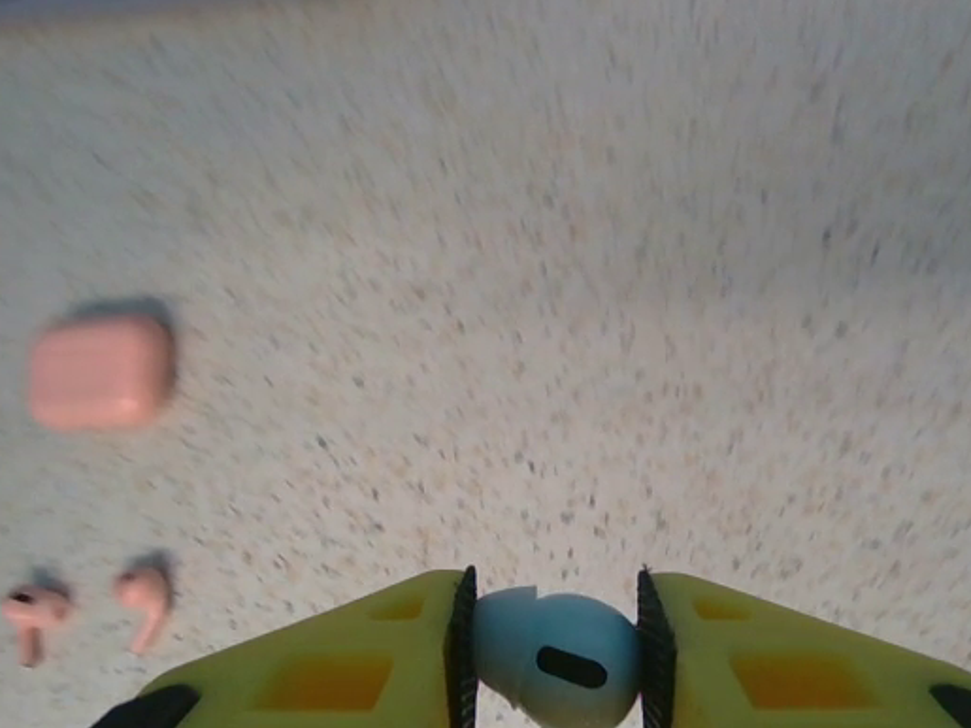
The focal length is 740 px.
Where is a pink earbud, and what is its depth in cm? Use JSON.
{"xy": [36, 610], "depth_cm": 28.3}
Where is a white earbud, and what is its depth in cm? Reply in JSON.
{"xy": [555, 653], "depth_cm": 8.2}
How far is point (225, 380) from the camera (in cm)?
29.1
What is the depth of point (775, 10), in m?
0.27
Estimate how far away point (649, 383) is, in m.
0.25
